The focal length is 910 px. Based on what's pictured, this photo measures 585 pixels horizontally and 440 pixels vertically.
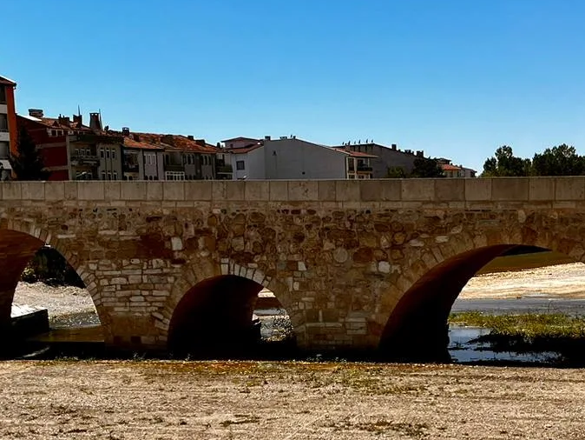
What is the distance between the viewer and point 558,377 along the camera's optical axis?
1404 cm

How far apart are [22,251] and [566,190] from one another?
13.0 m

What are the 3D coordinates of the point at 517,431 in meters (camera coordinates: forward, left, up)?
(10.62, -2.69, -2.52)

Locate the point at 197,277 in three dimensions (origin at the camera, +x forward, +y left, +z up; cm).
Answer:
(1794, 186, -115)

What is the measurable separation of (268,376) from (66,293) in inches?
866

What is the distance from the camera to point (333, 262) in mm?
16818

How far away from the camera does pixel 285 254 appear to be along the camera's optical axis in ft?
56.3

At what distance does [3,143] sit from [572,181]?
42774 mm

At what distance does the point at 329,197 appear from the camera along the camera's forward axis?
16.8 m

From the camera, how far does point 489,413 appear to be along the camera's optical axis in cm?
1165

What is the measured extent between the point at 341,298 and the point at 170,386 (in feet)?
12.5

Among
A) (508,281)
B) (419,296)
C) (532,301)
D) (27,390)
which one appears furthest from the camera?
(508,281)

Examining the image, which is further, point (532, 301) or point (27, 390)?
point (532, 301)

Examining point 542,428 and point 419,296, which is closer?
point 542,428

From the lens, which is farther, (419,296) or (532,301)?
(532,301)

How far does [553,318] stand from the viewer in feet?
77.5

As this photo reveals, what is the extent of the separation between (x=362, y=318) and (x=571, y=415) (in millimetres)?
5857

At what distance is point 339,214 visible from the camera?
16726 millimetres

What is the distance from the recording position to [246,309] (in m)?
21.2

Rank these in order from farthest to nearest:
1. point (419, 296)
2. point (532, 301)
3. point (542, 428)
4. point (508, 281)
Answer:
point (508, 281), point (532, 301), point (419, 296), point (542, 428)

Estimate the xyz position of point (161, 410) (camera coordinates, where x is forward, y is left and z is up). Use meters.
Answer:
(12.71, 1.86, -2.69)

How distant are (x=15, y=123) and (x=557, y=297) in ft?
118

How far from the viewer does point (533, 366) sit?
52.2ft
